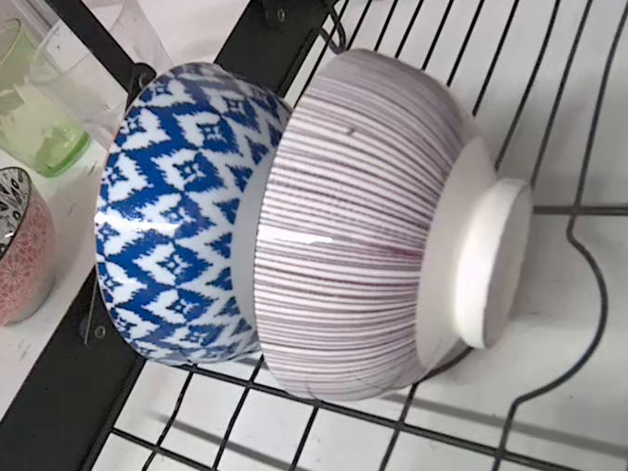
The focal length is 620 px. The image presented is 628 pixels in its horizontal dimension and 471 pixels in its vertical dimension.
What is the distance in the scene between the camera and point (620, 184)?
0.801ft

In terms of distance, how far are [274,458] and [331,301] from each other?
10.4 cm

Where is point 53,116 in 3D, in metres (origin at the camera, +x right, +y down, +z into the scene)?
(-0.204, -0.085, 0.483)

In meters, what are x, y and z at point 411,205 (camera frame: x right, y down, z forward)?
(0.026, -0.007, 0.175)

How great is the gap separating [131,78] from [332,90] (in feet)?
0.410

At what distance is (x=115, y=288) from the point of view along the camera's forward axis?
0.217 metres

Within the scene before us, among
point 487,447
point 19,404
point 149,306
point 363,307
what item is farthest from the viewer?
point 19,404

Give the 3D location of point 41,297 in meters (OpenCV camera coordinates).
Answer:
(-0.185, 0.040, 0.404)

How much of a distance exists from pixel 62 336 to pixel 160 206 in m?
0.090

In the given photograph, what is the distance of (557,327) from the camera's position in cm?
22.6

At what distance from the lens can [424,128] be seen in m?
0.182

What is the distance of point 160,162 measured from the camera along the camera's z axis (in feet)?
0.692

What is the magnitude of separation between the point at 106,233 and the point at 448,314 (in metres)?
0.117

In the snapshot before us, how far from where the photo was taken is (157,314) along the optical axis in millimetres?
218

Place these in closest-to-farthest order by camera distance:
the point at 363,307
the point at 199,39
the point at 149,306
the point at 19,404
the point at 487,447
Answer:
the point at 363,307, the point at 487,447, the point at 149,306, the point at 19,404, the point at 199,39

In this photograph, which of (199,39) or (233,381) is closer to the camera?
(233,381)

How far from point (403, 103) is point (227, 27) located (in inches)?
14.09

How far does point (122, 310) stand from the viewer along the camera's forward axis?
220mm

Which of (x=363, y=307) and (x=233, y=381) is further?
(x=233, y=381)

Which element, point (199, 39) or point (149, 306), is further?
point (199, 39)

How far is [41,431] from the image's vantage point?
0.250 m

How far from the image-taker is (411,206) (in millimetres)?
175

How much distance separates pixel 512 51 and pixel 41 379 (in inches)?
10.11
